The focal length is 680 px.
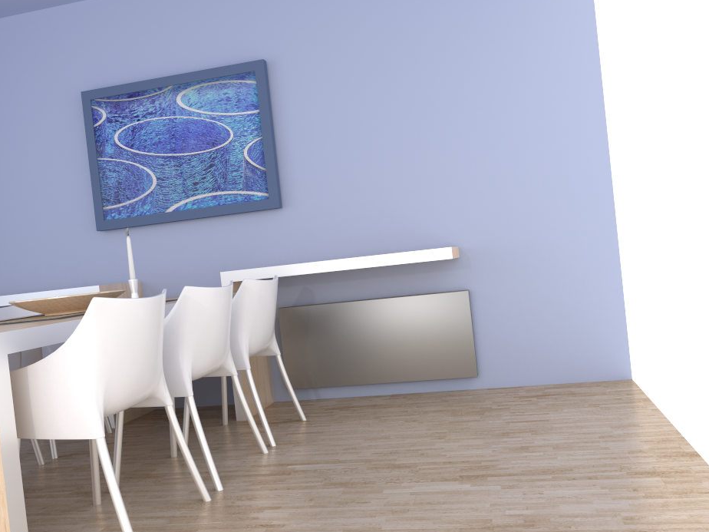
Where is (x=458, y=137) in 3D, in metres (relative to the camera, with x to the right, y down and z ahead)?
(0.60, -0.75, 3.95)

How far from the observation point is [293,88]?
13.7 feet

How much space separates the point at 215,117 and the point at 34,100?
1.34 m

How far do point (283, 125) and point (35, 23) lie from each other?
1.87 m

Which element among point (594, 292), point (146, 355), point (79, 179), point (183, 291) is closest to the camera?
point (146, 355)

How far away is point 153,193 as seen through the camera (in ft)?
14.2

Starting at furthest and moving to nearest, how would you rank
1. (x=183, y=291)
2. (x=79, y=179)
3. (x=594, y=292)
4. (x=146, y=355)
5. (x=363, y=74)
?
1. (x=79, y=179)
2. (x=363, y=74)
3. (x=594, y=292)
4. (x=183, y=291)
5. (x=146, y=355)

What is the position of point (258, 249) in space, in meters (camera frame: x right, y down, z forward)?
(-0.60, -0.10, 4.25)

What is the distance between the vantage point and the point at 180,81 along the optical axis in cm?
427

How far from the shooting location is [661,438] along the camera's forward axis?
2635 mm

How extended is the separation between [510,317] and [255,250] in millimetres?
1609

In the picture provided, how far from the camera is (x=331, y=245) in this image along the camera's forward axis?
4148 mm

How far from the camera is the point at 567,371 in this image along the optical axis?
12.6 ft

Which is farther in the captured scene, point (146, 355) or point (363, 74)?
point (363, 74)

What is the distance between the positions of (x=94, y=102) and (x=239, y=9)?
3.64 feet

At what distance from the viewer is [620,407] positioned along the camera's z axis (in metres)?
3.19

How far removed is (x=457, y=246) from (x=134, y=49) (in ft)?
7.95

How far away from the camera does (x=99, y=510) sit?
2.52m

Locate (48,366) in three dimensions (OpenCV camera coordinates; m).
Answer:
(-0.94, 0.31, 2.11)

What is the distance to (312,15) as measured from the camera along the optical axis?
4131 millimetres

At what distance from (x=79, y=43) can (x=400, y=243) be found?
2.50 meters

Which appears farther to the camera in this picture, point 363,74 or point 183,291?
point 363,74

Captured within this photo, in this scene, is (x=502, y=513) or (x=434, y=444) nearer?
(x=502, y=513)
